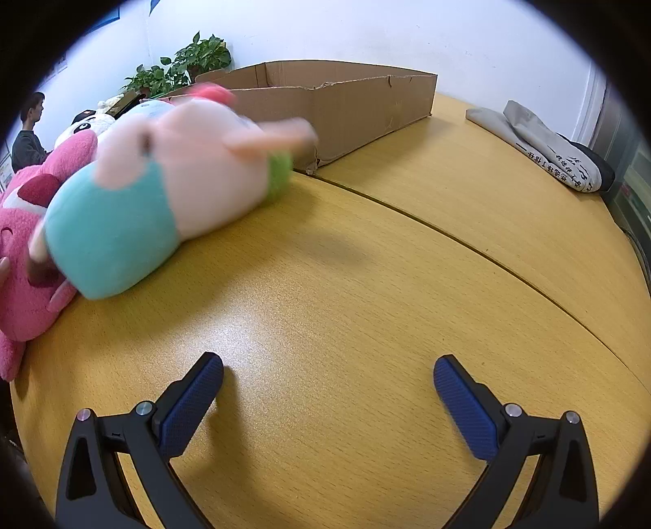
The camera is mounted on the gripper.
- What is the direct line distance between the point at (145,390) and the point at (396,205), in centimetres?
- Straight line: 21.6 cm.
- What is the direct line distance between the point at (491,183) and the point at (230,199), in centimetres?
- Straight line: 27.2 cm.
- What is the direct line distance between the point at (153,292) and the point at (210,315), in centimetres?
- Straight line: 5.2 cm.
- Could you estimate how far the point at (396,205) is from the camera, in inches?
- Its depth is about 7.5 in.
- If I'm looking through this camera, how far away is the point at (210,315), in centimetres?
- Its depth is about 13.1 cm.
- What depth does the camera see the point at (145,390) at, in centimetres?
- 10.1 cm from the camera.
